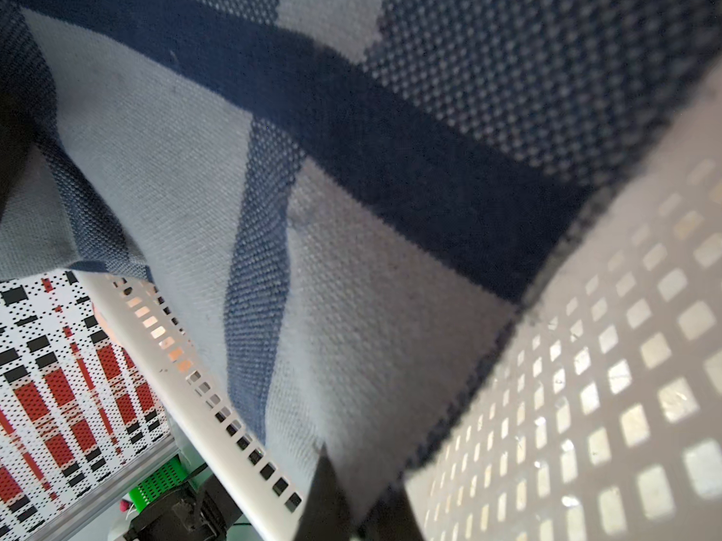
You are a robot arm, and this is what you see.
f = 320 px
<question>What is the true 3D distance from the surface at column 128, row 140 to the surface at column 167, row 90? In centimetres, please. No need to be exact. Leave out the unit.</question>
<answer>3</answer>
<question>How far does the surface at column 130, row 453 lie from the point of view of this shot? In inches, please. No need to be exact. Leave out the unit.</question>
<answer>26</answer>
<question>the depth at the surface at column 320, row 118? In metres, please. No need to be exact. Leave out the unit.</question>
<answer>0.07</answer>
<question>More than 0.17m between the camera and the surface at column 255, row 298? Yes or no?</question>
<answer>no</answer>
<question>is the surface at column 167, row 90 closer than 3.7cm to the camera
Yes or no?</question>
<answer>no</answer>
